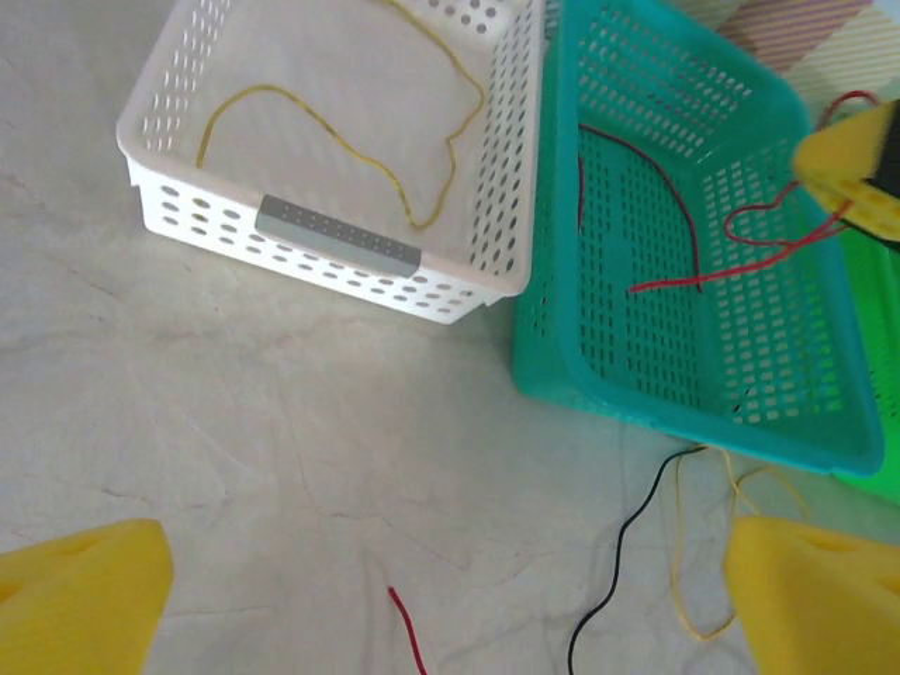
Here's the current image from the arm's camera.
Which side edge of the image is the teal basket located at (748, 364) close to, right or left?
right
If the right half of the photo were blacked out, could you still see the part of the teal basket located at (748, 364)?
no
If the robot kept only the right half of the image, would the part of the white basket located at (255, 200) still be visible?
no
